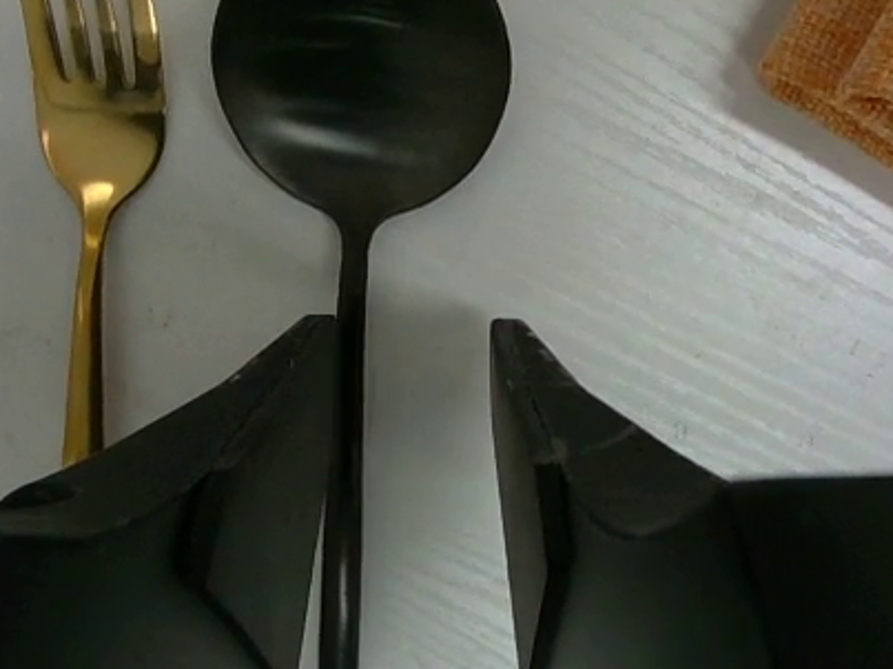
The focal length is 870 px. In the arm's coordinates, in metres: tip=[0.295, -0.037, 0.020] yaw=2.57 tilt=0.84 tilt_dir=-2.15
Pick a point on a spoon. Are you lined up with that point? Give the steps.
Spoon: at (362, 65)
Where the gripper would land if it went straight down: (428, 323)
Error right in the picture ≈ -0.009 m
Error up in the picture ≈ 0.044 m
Picture right, in the arm's axes = (cos(yaw), sin(yaw)) = (cos(2.57), sin(2.57)) = (-0.841, 0.541)
Picture up, in the arm's axes = (-sin(yaw), cos(yaw)) = (-0.541, -0.841)
Move = error right × picture right + error up × picture up = -0.009 × (-0.841, 0.541) + 0.044 × (-0.541, -0.841) = (-0.016, -0.042) m
Goal = tip + move = (0.295, -0.037) + (-0.016, -0.042) = (0.279, -0.079) m
Length of the move = √((-0.016)² + (-0.042)²) = 0.045 m
Lined up (within 0.02 m)? 0.045 ≥ 0.02, so no
